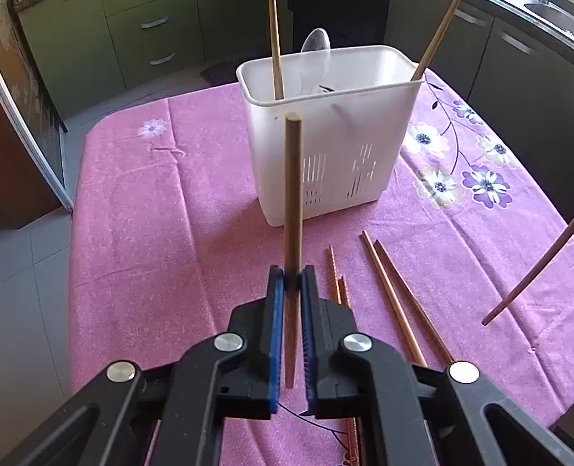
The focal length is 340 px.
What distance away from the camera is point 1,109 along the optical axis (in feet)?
2.495

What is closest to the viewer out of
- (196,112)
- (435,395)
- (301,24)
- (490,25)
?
(435,395)

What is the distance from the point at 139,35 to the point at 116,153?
1383 millimetres

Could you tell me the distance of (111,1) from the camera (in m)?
1.144

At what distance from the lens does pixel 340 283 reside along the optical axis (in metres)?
0.315

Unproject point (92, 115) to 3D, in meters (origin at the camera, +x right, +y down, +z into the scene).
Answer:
(-1.069, -0.615, 1.570)

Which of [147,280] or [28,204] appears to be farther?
[28,204]

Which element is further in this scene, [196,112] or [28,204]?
[28,204]

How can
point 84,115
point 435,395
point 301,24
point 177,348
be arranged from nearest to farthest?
point 435,395 → point 177,348 → point 301,24 → point 84,115

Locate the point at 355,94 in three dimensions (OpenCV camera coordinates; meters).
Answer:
(0.049, -0.098, 0.226)

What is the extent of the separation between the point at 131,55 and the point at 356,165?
1.646m

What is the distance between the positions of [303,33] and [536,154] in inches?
47.32

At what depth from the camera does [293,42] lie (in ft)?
5.196

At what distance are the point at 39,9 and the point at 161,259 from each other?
4.967 ft

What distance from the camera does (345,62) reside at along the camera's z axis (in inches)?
10.49

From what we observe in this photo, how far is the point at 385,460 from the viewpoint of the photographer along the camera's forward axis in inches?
1.94

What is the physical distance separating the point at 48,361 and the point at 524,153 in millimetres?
1673

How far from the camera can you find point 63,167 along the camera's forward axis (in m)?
1.374

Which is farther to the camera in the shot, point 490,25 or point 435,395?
point 490,25

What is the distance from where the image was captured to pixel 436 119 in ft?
1.475

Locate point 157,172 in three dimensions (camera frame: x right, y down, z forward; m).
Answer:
(-0.159, -0.071, 0.393)

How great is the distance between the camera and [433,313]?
296 mm

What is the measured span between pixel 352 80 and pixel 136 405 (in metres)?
0.291
